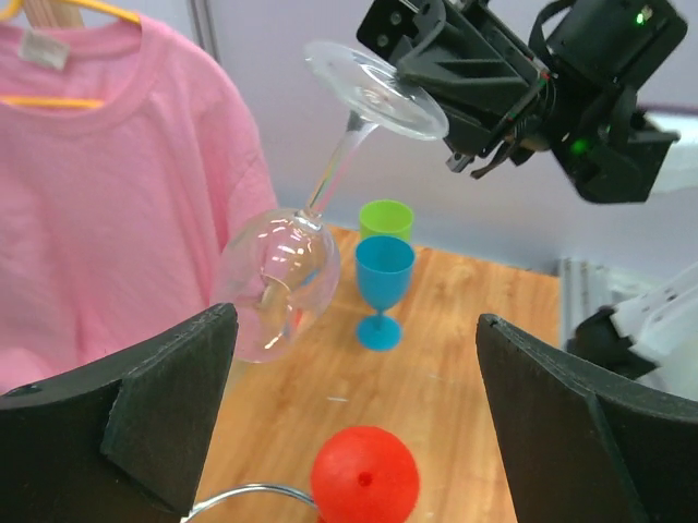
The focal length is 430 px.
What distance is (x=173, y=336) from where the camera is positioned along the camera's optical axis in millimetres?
112

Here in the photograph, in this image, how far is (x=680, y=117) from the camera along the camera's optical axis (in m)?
0.33

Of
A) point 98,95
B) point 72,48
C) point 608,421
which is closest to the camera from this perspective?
point 608,421

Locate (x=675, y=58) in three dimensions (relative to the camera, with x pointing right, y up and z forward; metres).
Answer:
(0.432, 0.280, 0.569)

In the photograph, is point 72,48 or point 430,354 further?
point 430,354

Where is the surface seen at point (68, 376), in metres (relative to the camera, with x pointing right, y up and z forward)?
(-0.058, -0.022, 0.085)

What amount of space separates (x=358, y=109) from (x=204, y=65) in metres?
0.29

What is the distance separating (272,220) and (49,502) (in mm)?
173

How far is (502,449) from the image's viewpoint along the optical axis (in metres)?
0.12

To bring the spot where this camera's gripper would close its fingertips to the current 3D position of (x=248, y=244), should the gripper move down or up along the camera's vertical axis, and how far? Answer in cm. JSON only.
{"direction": "up", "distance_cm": 3.0}

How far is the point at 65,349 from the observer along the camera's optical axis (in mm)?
536

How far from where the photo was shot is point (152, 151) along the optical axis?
16.22 inches

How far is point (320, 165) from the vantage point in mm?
891

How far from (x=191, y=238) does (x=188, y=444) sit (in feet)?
1.35

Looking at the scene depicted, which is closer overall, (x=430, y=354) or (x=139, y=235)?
(x=139, y=235)

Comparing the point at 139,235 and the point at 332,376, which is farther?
the point at 332,376

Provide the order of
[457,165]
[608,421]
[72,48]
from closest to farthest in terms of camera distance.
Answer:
[608,421] < [457,165] < [72,48]

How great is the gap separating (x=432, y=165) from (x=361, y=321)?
1.077ft

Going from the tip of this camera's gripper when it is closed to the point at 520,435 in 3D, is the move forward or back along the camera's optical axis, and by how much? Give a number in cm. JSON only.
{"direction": "back", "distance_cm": 4.1}

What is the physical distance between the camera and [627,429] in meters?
0.07

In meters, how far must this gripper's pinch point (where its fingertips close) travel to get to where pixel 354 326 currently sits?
0.56

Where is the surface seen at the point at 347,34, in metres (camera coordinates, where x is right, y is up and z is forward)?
(-0.014, 0.387, 0.708)

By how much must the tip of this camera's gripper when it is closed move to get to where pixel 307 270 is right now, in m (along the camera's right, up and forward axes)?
(-0.025, 0.016, 0.080)

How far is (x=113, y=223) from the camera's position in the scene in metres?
0.46

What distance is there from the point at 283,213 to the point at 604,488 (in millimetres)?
190

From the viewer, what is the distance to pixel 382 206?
68.0 cm

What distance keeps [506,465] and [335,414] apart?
496mm
